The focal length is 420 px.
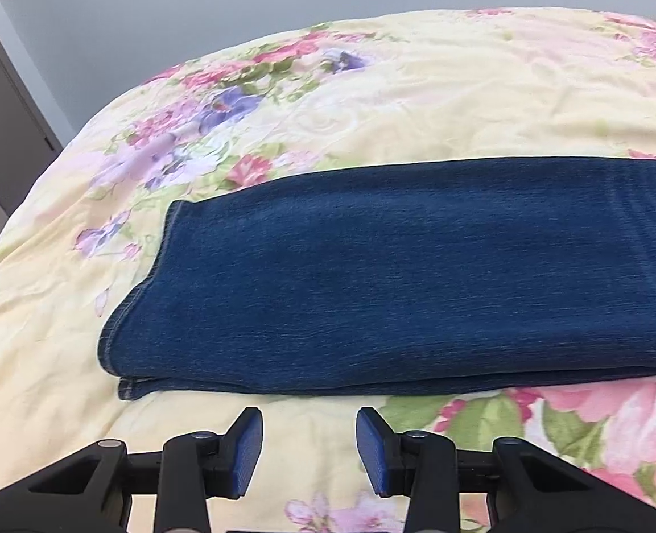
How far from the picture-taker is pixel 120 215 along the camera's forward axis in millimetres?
414

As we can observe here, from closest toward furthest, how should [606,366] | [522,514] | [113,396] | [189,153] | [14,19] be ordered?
[522,514], [606,366], [113,396], [189,153], [14,19]

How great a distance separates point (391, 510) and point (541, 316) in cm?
13.8

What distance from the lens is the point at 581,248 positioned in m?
0.257

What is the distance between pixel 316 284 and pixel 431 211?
0.102 metres

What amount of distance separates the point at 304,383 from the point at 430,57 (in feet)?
1.618

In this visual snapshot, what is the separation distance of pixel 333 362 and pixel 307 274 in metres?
0.072

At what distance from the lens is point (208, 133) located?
50.1 cm

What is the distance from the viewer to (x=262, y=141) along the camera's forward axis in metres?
0.431

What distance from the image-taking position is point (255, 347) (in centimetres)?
25.1

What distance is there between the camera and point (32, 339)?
0.985 feet

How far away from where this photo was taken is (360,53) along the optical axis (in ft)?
1.916

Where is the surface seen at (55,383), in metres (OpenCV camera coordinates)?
(-0.205, 0.083, 0.263)

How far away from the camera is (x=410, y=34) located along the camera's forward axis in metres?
0.623

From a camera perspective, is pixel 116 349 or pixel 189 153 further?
pixel 189 153

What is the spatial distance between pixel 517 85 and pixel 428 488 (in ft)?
1.575

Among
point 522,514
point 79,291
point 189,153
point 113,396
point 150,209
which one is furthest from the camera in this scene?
point 189,153

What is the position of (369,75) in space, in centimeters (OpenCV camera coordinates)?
(5.5, -24.8, 51.2)

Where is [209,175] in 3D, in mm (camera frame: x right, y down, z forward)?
(-120, -96, 420)

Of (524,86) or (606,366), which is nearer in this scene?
(606,366)

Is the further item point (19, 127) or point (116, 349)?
point (19, 127)

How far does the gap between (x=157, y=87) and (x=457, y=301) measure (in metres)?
0.733

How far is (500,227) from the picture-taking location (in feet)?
0.930
